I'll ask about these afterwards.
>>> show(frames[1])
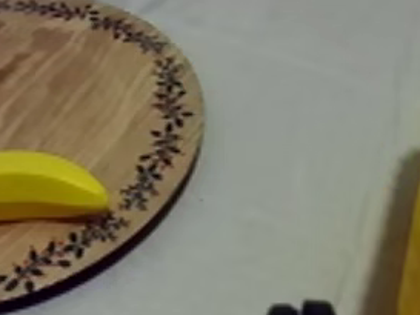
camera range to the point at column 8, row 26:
18.0 inches.
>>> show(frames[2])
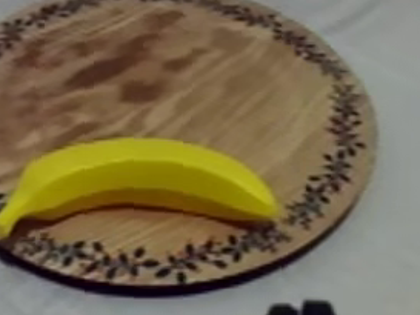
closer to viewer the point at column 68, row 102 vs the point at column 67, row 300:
The point at column 67, row 300.
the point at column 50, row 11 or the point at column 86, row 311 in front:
The point at column 86, row 311.
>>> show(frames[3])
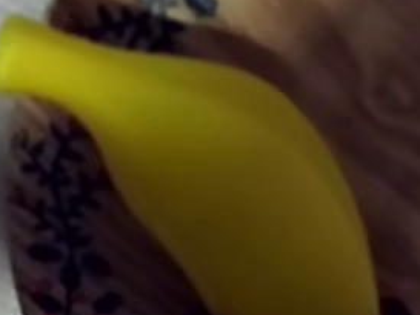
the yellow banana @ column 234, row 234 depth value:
3.8 inches.
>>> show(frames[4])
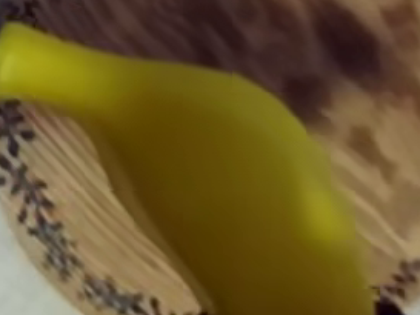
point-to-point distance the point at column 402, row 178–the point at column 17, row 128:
8.3 inches.
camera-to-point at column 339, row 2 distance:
11.4 inches.
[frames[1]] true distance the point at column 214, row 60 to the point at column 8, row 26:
6.7 inches.
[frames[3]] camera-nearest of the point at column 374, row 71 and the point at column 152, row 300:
The point at column 374, row 71.
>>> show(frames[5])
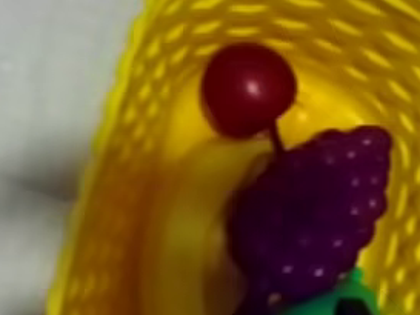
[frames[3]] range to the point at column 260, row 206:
3.8 inches.
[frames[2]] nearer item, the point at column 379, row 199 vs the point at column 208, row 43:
The point at column 379, row 199.
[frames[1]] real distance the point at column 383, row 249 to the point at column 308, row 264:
1.9 inches.
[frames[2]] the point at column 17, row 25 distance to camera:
17.6 inches.
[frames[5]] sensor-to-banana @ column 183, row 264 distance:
11.5 inches.
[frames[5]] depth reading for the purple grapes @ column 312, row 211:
10.4 inches.
